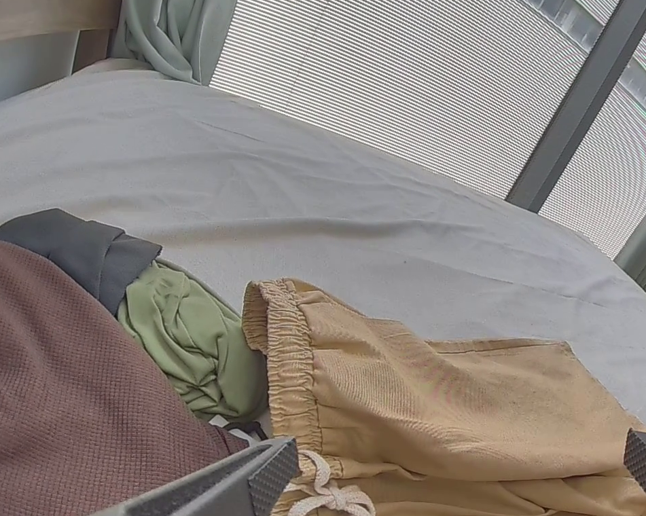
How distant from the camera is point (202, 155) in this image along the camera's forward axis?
1.995 ft

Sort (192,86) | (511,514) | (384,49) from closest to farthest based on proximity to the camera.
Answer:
(511,514) < (192,86) < (384,49)

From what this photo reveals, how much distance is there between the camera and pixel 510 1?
970 millimetres

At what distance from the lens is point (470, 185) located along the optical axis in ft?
4.530

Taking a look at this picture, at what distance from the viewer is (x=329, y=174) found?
0.751 meters

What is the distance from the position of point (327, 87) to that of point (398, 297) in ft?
3.111

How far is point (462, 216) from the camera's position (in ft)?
2.769

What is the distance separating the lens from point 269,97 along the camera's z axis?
1.163 meters

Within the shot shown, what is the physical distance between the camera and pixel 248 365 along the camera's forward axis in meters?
0.265

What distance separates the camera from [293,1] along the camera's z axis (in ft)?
3.268

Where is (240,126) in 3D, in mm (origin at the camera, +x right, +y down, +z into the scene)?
(-202, -297, 818)

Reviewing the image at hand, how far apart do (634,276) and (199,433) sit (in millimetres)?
2067

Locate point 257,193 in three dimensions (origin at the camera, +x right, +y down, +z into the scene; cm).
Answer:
(-10.2, -9.8, 55.7)

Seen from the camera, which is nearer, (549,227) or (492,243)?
(492,243)

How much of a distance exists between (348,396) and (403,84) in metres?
1.197

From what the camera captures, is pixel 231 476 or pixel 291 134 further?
pixel 291 134

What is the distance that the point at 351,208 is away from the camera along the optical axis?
2.066 feet

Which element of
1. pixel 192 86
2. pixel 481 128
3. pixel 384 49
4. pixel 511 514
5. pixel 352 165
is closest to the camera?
pixel 511 514

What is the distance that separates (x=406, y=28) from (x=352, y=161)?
56.8 cm

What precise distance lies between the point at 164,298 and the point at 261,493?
0.743ft

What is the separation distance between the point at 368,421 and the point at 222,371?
11.0cm

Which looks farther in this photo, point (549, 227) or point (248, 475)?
point (549, 227)

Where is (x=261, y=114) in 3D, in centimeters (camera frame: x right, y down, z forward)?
(-18.6, -39.6, 98.8)
